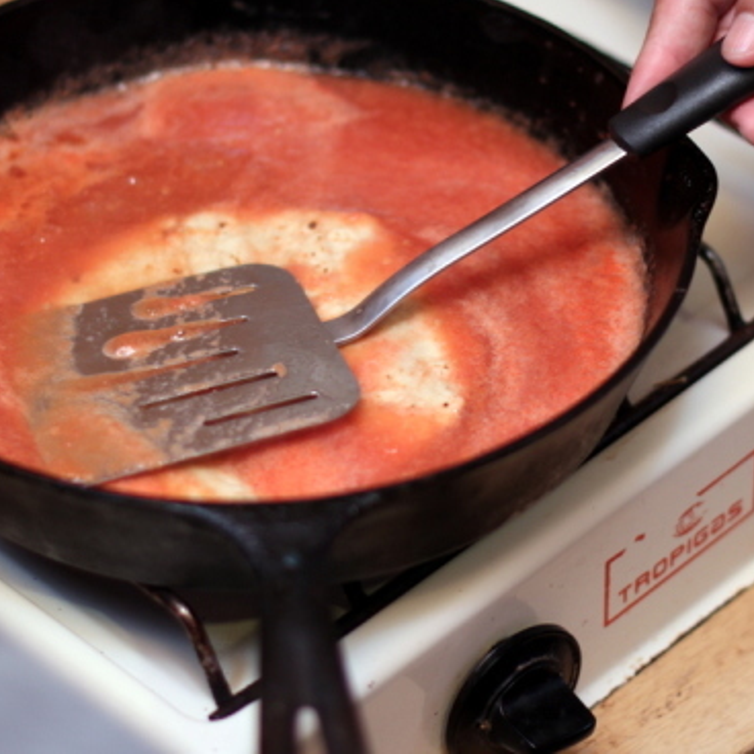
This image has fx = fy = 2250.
Compute the depth of the metal spatula near (271,320) in camera coordinates. In inches, please. Leave out the unit.
27.7
In this picture, how far from the camera is the spatula blade near (210,363) (inches)? Leave out the unit.
26.9
